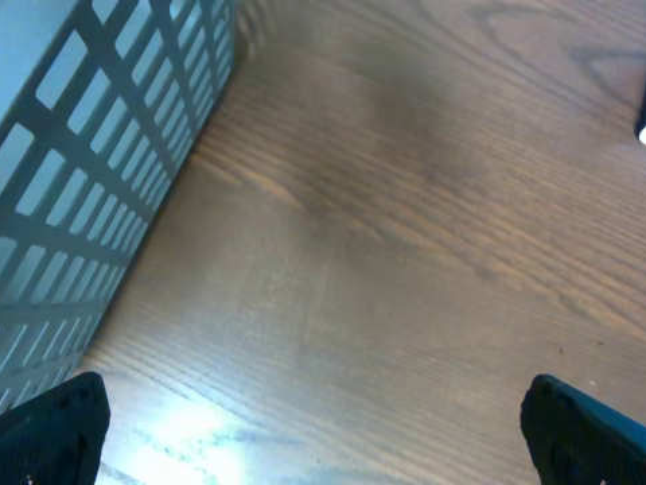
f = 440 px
What's the distance between the spot at (466, 58) and the spot at (189, 388)? Use inches.
15.5 inches
What's the distance between the spot at (255, 243) and the spot at (452, 165)? Use inches.
7.7 inches
What's the distance between the spot at (23, 50) and the spot at (209, 209)? Use inches.
10.1 inches
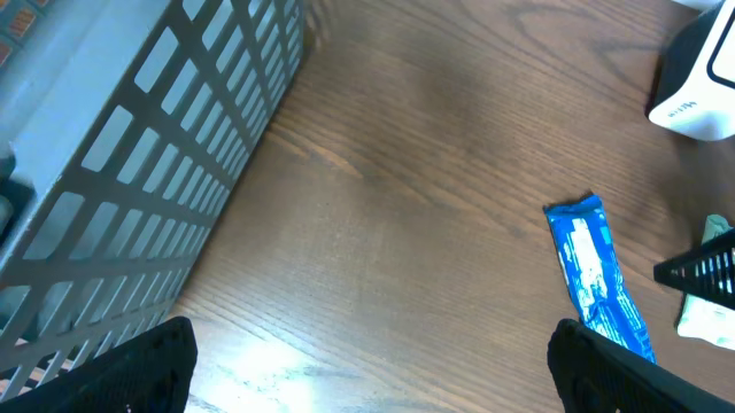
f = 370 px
What's the distance between the spot at (487, 129) and the spot at (355, 255)? Use inches.
7.7 inches
What's the distance between the spot at (51, 103) and the spot at (422, 176)? Use inches.
14.0 inches
What's the distance between the spot at (219, 303) and the spot at (247, 259)? Use inches.
1.9 inches
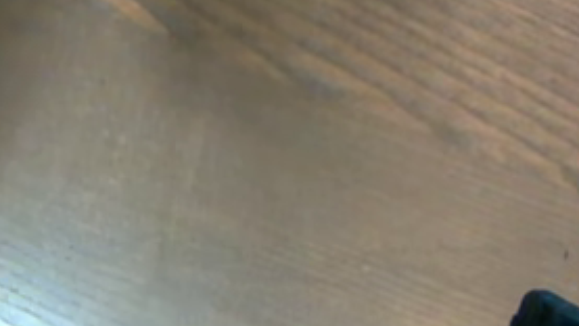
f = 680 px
What's the distance between the spot at (536, 278) and the spot at (335, 297)? Use inches.
4.6 inches
What's the distance between the spot at (88, 237) and the spot at (222, 120)? Use inches.
3.8 inches
What's the distance between the spot at (24, 86) and the spot at (57, 47)? Use inches.
1.1 inches
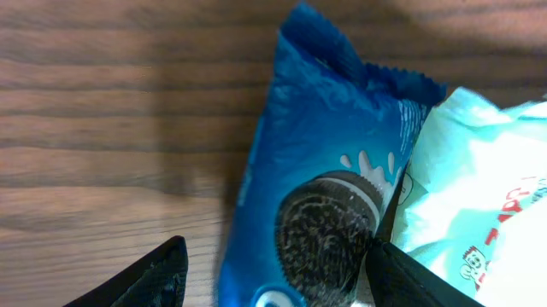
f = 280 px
What's the distance between the spot at (59, 96) and the spot at (315, 207)? Use inches.
4.2 inches
What's the distance between the spot at (163, 47) and the spot at (168, 150)? Use inches.
1.6 inches
What's the distance between the spot at (460, 176) and the spot at (370, 279)? Use inches.
1.7 inches
